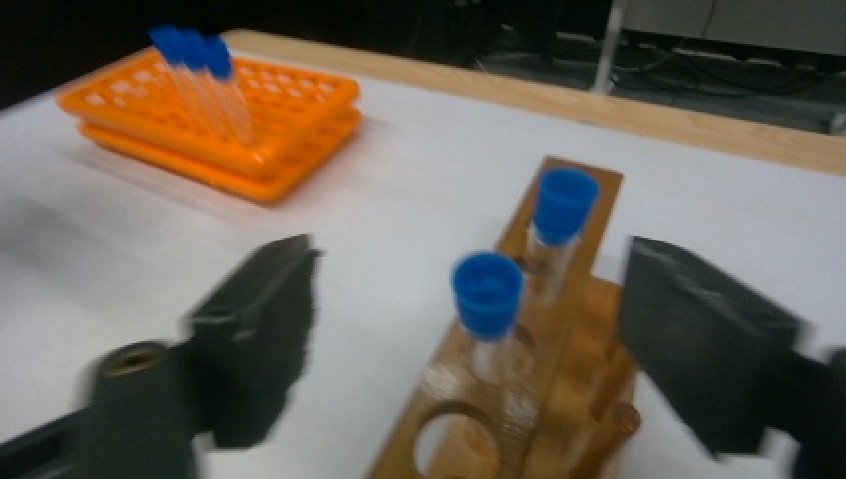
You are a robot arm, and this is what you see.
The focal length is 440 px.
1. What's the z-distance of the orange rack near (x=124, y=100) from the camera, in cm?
35.9
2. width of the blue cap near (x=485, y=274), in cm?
1.4
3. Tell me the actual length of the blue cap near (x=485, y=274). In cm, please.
2.1
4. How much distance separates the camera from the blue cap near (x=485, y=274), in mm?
102
